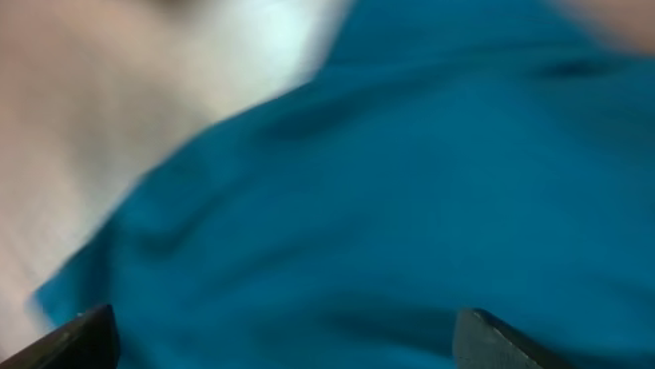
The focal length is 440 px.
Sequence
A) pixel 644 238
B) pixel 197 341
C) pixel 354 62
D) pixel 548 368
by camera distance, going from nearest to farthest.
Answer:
pixel 548 368 < pixel 644 238 < pixel 354 62 < pixel 197 341

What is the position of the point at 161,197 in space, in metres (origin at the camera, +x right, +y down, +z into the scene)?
(-0.126, 0.010, 0.320)

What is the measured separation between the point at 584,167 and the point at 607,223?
32mm

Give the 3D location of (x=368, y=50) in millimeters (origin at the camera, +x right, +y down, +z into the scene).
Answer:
(26, -86, 278)

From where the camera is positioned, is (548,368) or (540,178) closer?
(548,368)

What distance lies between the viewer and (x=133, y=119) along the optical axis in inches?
13.46

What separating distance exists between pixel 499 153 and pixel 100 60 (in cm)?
31.8

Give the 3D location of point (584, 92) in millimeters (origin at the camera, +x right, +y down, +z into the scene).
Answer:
(138, -50, 242)

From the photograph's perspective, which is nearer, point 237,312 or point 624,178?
point 624,178

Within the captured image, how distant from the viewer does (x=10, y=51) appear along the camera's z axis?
386 millimetres

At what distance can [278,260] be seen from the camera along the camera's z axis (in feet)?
0.96

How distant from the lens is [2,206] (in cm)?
39.6

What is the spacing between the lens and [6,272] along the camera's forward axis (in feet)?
1.31

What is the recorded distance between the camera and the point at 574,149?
245 millimetres

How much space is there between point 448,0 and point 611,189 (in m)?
0.14

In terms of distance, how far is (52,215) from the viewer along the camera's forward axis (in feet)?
1.23

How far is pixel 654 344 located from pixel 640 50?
6.02 inches

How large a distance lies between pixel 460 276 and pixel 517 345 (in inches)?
7.74

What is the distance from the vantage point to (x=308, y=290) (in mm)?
288

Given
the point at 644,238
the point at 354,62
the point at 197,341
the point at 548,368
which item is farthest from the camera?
the point at 197,341

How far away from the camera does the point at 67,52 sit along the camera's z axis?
0.36 m

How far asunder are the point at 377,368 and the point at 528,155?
0.15m

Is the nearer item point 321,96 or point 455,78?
point 455,78
